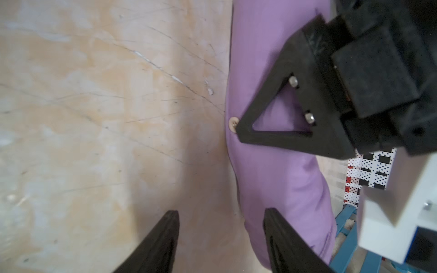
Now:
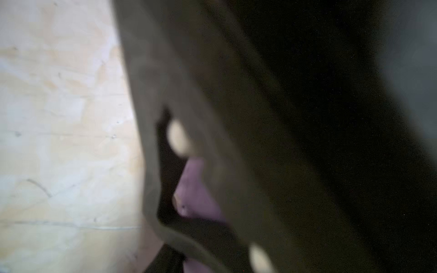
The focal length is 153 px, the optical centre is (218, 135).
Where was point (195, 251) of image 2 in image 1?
moved
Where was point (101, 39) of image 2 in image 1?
out of view
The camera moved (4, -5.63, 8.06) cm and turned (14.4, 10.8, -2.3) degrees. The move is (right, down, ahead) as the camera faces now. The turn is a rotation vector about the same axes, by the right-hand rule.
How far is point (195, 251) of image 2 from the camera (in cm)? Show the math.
Match in image 1: it moved, so can't triangulate
Estimated depth ~ 6.2 cm
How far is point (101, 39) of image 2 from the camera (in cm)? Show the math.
Match in image 1: out of view, so can't triangulate
Estimated depth ~ 8.8 cm
